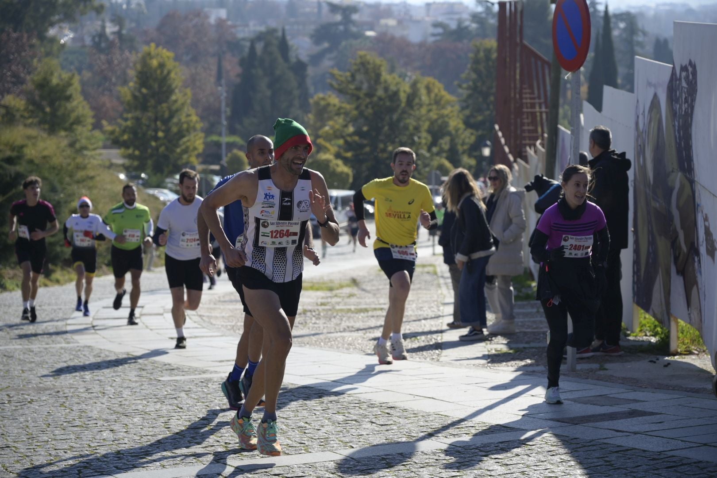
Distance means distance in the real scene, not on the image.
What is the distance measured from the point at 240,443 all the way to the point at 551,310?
2.39 metres

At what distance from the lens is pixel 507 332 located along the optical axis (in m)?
11.5

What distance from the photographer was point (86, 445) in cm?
630

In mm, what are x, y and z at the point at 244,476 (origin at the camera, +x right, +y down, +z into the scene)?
(-588, 1227, 5465)

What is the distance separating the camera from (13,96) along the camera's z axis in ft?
166

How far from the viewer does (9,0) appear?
217 feet

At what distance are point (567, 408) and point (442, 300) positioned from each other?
32.4 ft

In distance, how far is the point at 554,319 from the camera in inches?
284

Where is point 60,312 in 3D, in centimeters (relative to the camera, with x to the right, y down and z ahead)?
(-424, 105, 1506)

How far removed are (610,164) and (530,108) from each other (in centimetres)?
2419

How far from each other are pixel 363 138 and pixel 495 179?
60.7 meters

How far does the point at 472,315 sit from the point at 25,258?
6.23m

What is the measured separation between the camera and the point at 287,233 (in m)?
6.13

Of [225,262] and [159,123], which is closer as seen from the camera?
[225,262]

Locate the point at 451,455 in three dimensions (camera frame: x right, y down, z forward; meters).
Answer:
(0.51, 1.19, 5.81)

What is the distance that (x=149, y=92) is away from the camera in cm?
6244

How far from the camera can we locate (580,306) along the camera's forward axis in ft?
24.1

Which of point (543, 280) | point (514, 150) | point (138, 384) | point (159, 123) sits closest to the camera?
point (543, 280)

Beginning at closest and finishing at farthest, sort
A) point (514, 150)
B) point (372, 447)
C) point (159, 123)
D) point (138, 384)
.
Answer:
point (372, 447), point (138, 384), point (514, 150), point (159, 123)

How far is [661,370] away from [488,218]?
371 cm

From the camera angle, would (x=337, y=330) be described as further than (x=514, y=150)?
No

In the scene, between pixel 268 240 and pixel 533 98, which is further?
pixel 533 98

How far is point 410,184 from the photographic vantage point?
31.4 feet
